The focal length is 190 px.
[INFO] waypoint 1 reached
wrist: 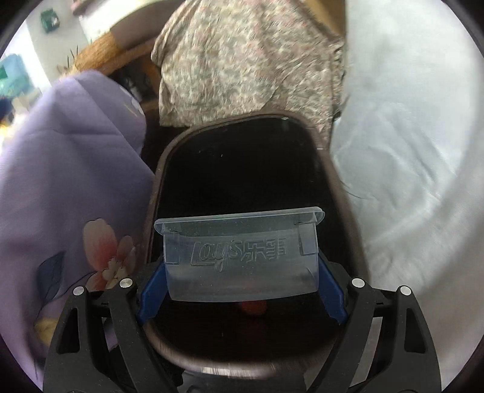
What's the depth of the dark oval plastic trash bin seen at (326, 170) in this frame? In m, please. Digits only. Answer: 0.156
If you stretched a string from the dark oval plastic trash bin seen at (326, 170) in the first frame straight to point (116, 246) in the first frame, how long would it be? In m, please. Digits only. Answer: 0.281
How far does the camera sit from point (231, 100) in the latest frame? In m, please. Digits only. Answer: 0.538
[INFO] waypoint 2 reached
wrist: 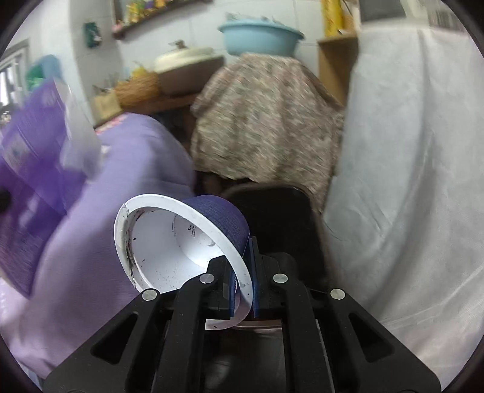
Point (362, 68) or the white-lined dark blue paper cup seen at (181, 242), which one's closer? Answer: white-lined dark blue paper cup seen at (181, 242)
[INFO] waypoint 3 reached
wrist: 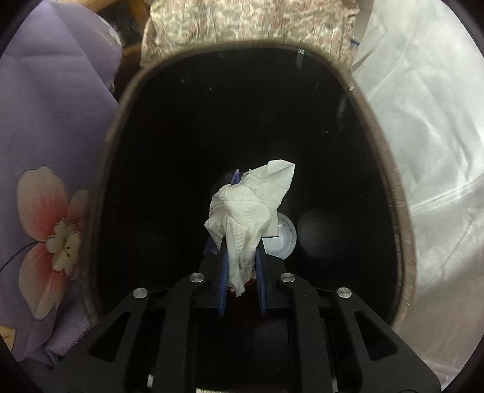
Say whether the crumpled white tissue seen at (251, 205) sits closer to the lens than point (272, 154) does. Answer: yes
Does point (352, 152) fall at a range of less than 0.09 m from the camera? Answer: no
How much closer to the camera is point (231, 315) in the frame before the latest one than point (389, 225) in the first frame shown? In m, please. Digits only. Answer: 0.115
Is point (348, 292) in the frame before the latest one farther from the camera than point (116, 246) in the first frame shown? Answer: yes
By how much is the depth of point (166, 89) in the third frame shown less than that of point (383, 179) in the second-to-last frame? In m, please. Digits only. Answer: 0.069
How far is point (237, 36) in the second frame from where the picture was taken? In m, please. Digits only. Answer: 0.493
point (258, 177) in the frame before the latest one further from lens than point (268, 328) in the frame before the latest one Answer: yes
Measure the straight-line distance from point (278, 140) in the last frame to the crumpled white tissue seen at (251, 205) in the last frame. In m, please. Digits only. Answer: 0.189
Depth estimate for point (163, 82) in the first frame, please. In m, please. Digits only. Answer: 0.511
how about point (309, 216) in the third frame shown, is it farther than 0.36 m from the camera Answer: no
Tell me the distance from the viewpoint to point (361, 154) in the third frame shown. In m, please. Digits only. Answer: 0.115
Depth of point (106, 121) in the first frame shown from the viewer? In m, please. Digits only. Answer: 0.189
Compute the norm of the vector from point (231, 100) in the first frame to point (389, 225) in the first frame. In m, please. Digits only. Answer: 0.543
